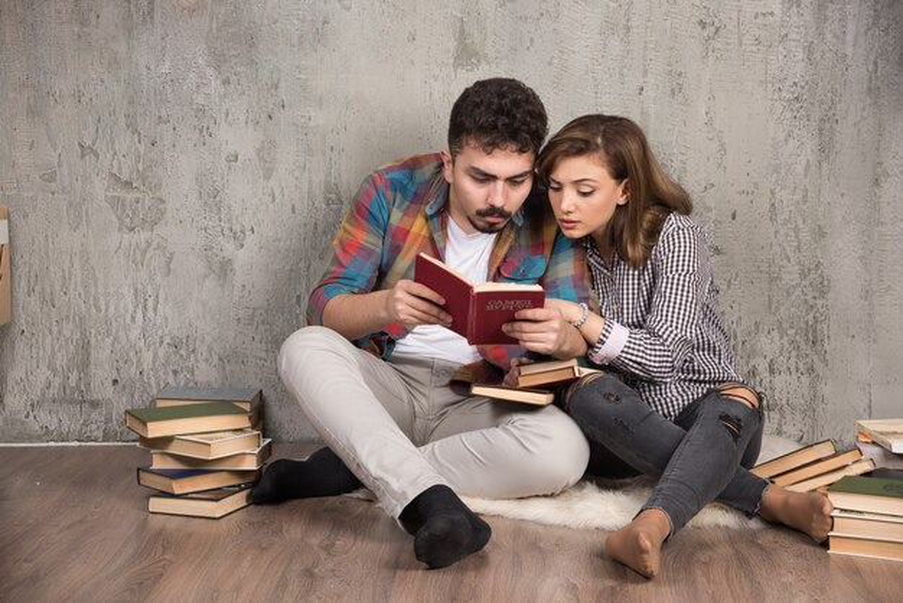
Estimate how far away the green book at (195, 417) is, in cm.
279.3
